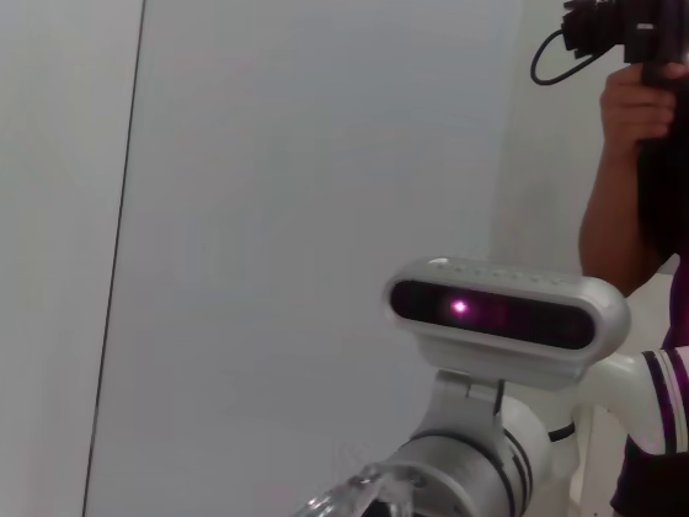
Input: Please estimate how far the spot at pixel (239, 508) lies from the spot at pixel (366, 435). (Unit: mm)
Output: around 144 mm
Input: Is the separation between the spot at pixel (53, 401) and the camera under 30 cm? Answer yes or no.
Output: no
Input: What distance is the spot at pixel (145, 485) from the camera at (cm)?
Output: around 73.2 cm
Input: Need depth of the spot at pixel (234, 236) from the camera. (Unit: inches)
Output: around 28.6 in
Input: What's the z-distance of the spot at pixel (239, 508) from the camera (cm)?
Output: around 73.3 cm
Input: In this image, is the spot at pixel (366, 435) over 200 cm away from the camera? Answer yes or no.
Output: no
